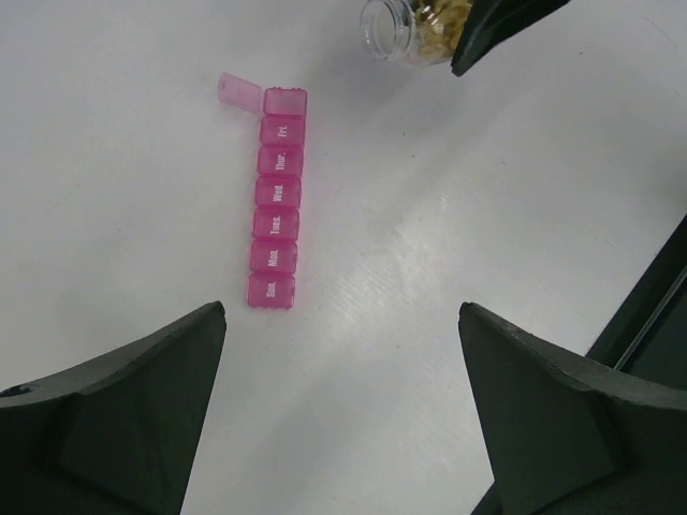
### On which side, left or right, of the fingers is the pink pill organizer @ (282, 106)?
left

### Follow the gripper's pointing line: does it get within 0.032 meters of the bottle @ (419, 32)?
no

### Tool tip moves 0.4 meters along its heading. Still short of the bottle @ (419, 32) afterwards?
no

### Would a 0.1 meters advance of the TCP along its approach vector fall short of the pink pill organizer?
yes

